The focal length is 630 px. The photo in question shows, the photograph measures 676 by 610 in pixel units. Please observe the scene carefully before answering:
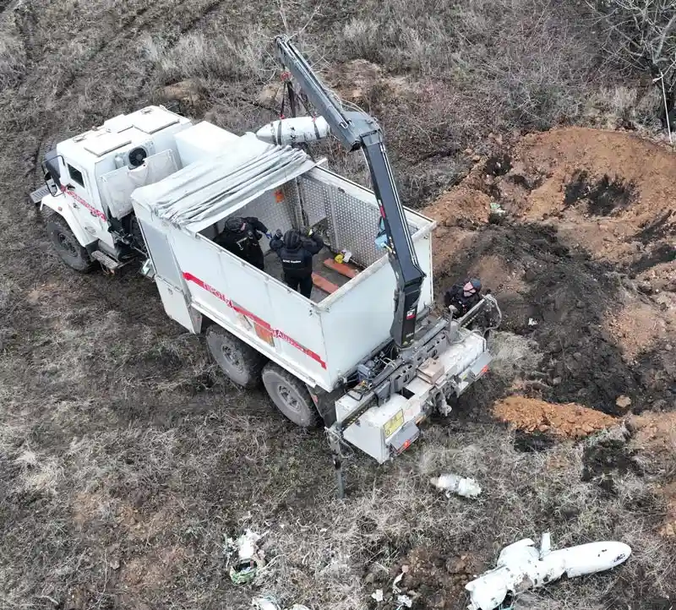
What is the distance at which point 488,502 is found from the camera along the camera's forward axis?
6570mm

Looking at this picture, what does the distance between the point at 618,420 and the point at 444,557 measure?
267cm

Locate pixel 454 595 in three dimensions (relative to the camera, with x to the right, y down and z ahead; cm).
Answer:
(110, 275, 592)

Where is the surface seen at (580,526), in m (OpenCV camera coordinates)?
(2.42, 2.21, 6.22)

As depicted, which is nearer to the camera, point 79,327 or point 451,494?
point 451,494

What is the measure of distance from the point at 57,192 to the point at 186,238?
422 cm

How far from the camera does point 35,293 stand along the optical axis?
10.3 metres

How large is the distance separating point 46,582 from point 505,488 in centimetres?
486

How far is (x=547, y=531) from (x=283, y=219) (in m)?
5.03

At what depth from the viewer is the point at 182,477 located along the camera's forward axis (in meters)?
7.25

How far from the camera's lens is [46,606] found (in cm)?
627

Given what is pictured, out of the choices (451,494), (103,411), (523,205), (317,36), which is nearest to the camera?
(451,494)

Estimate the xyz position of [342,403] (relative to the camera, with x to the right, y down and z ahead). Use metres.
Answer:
(0.05, 1.01, 6.42)

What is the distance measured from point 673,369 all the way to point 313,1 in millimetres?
14447

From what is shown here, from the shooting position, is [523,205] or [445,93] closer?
[523,205]

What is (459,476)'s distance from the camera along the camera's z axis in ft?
22.2

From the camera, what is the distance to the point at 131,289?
10234mm

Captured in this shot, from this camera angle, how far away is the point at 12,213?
12219 millimetres

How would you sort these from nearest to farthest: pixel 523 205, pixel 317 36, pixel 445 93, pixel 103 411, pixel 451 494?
pixel 451 494, pixel 103 411, pixel 523 205, pixel 445 93, pixel 317 36

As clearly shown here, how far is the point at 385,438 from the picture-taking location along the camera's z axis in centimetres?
637

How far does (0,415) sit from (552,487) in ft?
22.7

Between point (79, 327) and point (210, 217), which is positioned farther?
point (79, 327)

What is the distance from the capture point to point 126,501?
7.07m
